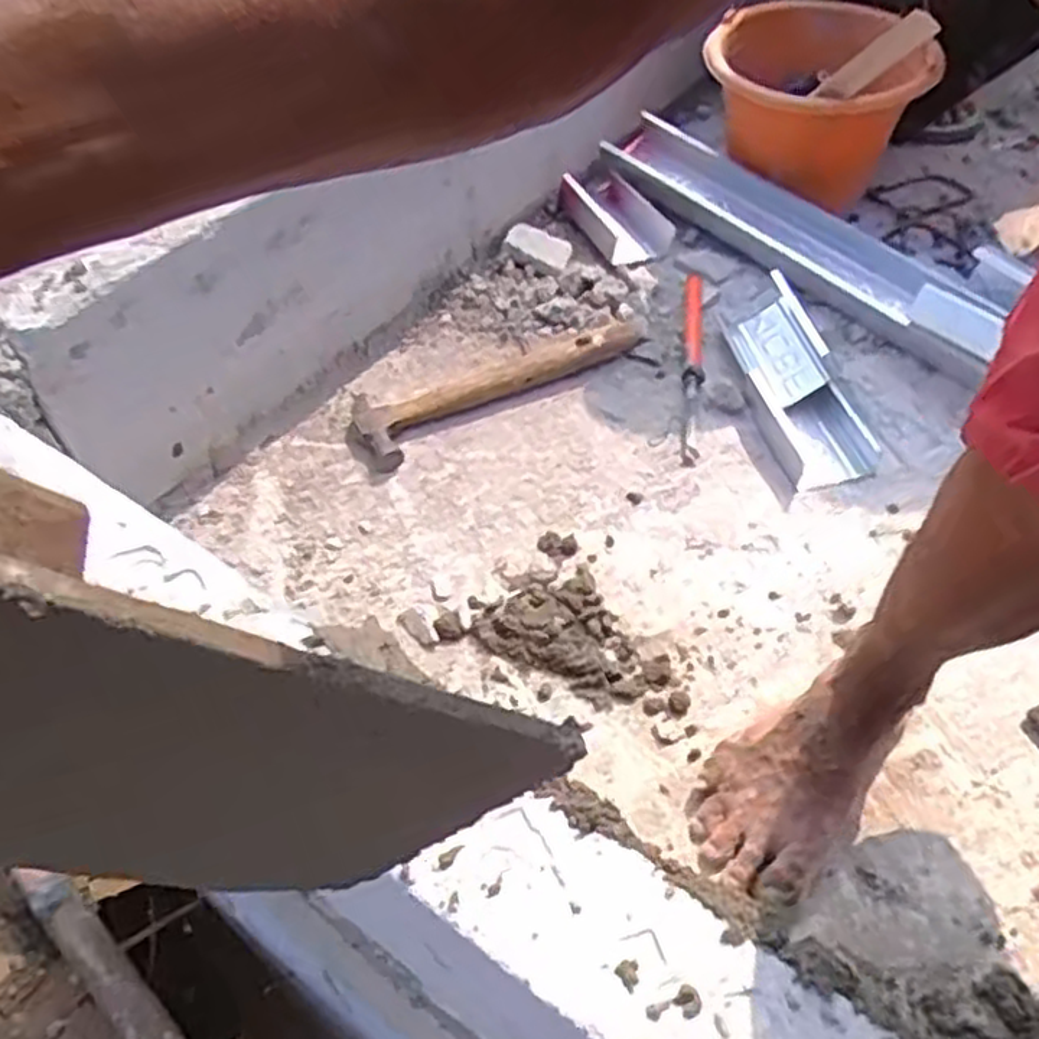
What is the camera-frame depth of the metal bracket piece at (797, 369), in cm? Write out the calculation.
Edge pixels: (735, 276), (845, 483)
Real span parallel to the image plane ≈ 22.7 cm
Span in the image = √((845 − 735)² + (483 − 276)²) = 234 px
Focal length ≈ 940 px
Distance from the camera = focal length × real span ÷ span in the image = 940 × 22.7 ÷ 234 = 91.2 cm
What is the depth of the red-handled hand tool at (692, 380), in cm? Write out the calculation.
Edge pixels: (695, 273), (691, 465)
Real span parallel to the image plane ≈ 19.3 cm
Span in the image = √((695 − 691)² + (465 − 273)²) = 192 px
Distance from the camera = focal length × real span ÷ span in the image = 940 × 19.3 ÷ 192 = 94.5 cm
